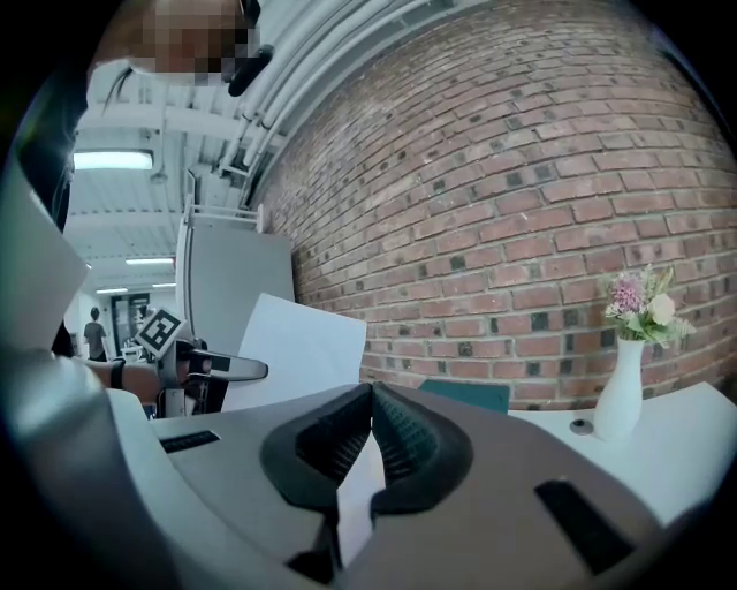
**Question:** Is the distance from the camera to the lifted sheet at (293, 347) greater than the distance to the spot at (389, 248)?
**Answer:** nope

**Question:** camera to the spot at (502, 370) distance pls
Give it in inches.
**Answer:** 14.9 in

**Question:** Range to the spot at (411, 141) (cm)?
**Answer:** 49.2 cm

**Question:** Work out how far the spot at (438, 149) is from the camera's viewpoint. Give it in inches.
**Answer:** 17.4 in

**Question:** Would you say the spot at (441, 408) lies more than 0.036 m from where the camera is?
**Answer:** yep

